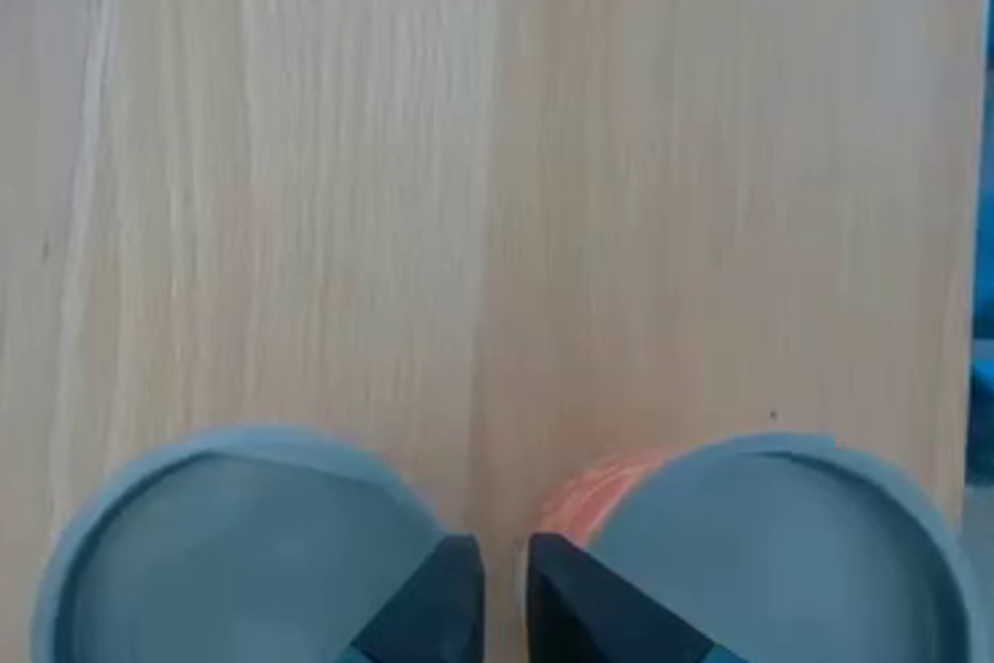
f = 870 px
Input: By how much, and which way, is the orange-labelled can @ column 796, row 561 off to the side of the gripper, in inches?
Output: right: 1.9 inches
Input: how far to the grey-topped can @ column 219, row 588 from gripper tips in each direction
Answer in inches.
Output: left: 1.6 inches, down: 0.6 inches, forward: 0.9 inches
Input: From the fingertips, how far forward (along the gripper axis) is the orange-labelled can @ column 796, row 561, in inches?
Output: 0.9 inches
